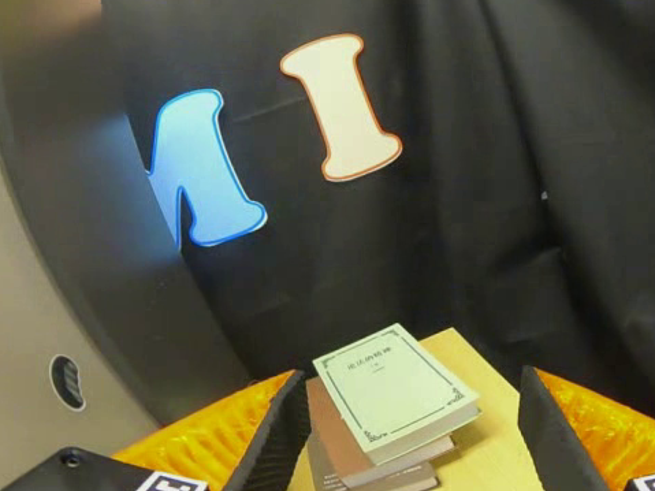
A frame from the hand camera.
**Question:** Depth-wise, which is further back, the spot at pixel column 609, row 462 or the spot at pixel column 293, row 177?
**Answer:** spot at pixel column 293, row 177

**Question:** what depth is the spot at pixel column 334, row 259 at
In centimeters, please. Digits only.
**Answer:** 84.3

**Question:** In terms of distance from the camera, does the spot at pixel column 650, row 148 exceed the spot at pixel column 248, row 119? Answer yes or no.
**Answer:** no

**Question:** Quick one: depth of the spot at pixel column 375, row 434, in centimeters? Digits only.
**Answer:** 52.0

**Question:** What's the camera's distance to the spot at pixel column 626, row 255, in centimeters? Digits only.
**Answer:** 65.2

